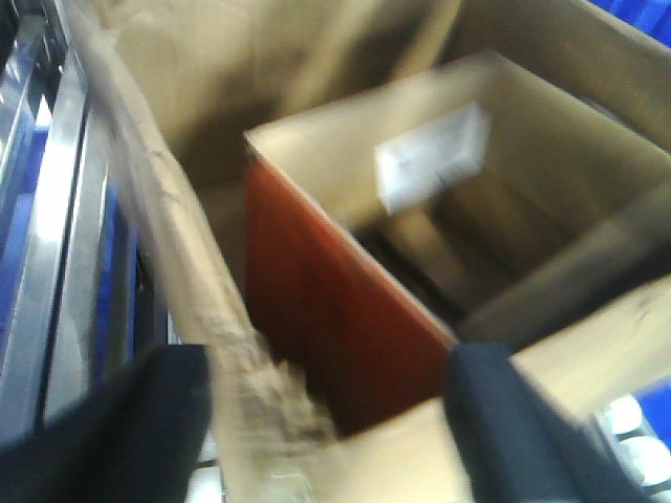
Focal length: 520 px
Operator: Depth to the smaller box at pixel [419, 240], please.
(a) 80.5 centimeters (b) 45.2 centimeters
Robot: b
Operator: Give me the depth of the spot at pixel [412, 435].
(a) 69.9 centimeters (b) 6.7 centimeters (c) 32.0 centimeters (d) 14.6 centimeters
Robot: d
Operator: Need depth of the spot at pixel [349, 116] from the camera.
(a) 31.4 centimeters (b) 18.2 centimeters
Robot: a
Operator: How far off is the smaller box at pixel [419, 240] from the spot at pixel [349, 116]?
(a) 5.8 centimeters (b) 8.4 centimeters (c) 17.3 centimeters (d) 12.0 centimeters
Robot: c
